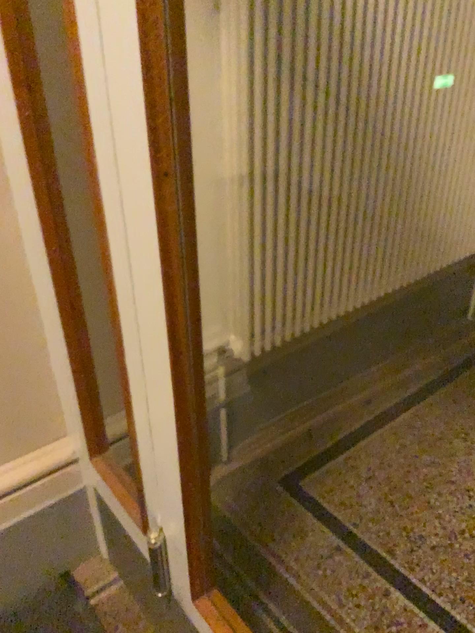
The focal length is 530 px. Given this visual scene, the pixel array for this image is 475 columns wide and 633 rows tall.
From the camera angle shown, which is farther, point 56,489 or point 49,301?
point 56,489

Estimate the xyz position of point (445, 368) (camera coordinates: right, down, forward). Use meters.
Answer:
(0.95, 0.27, 2.42)

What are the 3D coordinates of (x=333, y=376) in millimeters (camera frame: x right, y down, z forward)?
(417, 283, 2273)

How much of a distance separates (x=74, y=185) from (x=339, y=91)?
84cm

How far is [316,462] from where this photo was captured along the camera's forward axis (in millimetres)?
1921

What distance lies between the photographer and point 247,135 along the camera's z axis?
4.68 ft

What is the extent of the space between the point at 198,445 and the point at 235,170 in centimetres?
86

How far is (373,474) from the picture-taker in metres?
1.86

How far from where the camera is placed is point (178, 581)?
111 cm

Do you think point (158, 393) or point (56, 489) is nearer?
point (158, 393)

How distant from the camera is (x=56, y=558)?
1495mm

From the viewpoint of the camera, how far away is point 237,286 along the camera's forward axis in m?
1.63

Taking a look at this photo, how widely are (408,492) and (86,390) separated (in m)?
1.15

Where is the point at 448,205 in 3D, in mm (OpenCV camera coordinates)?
(881, -435, 2215)

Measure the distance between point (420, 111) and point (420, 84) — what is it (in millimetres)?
94

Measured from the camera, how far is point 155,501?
1032 millimetres

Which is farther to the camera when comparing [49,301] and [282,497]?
[282,497]

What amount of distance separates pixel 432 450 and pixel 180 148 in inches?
67.2

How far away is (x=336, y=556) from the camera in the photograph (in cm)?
158

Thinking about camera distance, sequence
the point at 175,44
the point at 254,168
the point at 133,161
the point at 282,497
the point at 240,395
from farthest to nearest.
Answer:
1. the point at 240,395
2. the point at 282,497
3. the point at 254,168
4. the point at 133,161
5. the point at 175,44

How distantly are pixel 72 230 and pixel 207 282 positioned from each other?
1.81 feet

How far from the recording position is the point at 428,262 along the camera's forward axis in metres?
2.28

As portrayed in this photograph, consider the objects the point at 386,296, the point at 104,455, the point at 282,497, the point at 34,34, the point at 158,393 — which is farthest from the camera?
the point at 386,296
